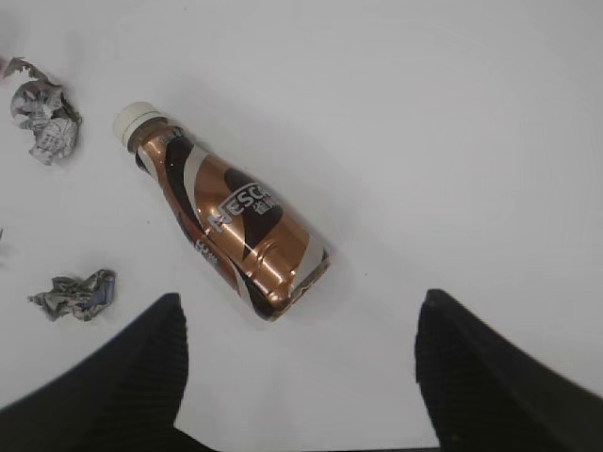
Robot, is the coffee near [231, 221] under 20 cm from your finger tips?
Yep.
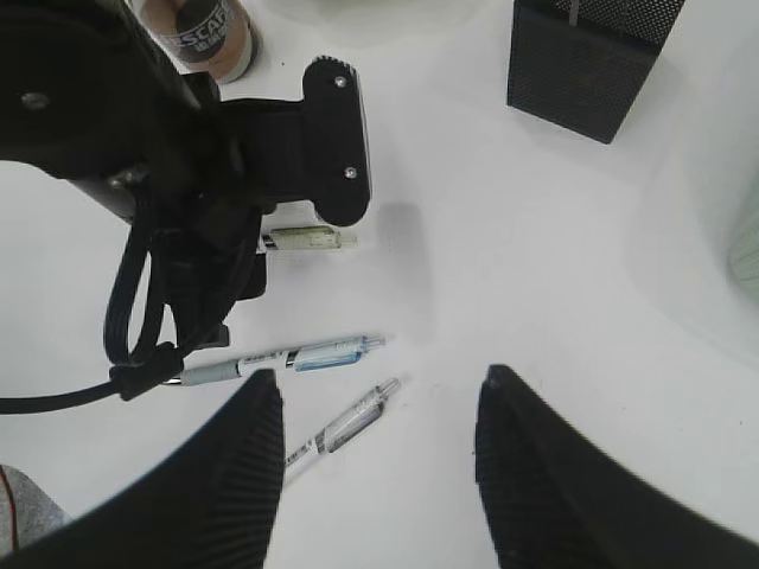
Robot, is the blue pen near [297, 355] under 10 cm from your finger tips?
Nope.
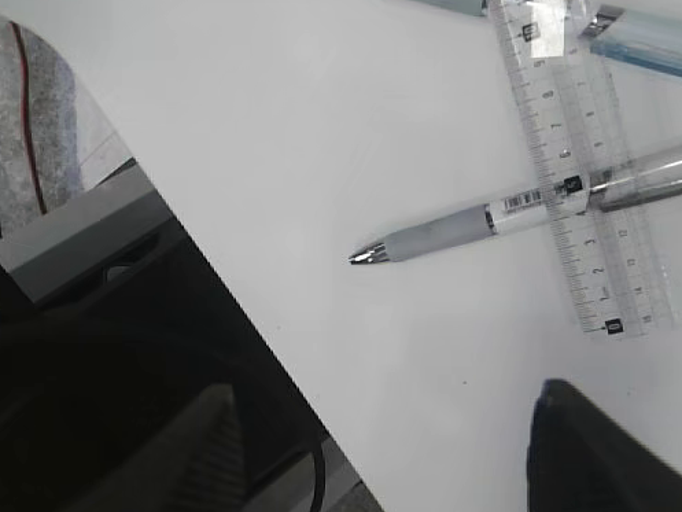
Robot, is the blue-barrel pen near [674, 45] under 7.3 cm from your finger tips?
Nope.
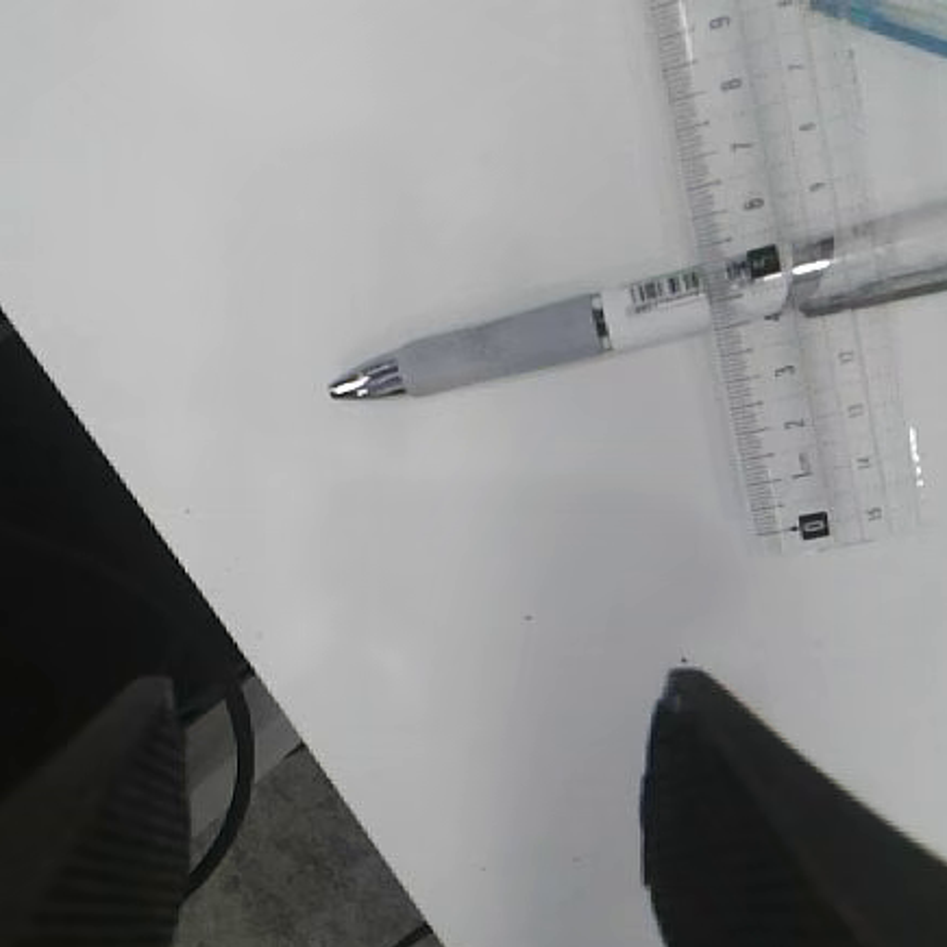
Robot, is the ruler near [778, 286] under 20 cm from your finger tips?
Yep.
